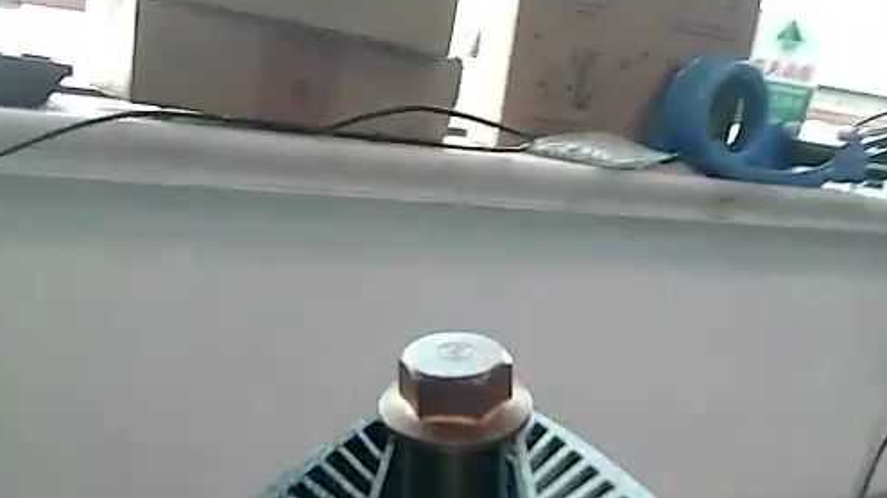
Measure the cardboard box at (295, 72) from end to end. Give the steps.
Real span: about 16.3 cm
Opposite edges: (135, 47), (454, 97)
Apparent span = sqrt((454 - 135)^2 + (97 - 47)^2) = 323 px
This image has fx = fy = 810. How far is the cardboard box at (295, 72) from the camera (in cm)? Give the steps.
Distance from the camera = focal length * real span / apparent span = 810 * 16.3 / 323 = 40.9 cm
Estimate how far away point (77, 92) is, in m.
0.41
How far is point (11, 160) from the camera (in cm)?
34.8
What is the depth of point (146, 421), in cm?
43.0
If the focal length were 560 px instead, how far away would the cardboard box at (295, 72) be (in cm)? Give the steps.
Distance from the camera = focal length * real span / apparent span = 560 * 16.3 / 323 = 28.3 cm
